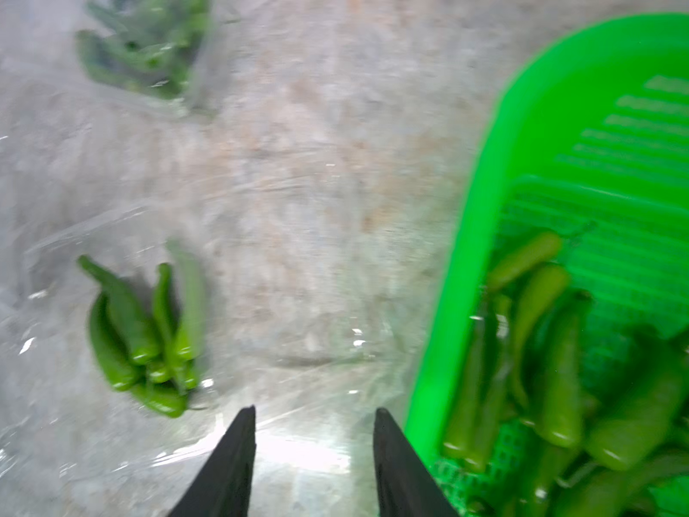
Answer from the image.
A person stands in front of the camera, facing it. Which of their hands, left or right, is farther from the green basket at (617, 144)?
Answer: Right.
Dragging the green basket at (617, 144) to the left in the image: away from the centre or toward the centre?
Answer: Toward the centre.
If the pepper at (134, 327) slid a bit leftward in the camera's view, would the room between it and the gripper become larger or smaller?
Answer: Larger.
